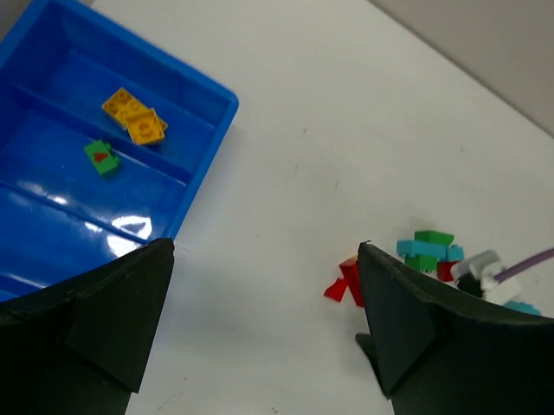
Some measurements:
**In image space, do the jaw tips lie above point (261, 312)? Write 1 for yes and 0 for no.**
1.

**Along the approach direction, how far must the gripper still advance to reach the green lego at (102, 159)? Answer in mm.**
It's 173 mm.

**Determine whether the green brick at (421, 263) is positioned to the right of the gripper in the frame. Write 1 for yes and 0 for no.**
1

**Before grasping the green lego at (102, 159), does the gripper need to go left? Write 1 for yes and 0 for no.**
1

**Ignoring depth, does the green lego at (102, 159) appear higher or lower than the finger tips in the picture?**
In the picture, the green lego at (102, 159) appears higher than the finger tips.

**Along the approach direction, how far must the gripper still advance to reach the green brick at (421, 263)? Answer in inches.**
Roughly 6.5 in ahead of the tips.

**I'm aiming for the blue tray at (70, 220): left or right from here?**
Easy: left.

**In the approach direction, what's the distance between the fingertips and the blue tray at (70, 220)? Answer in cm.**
That'd be 13.2 cm.

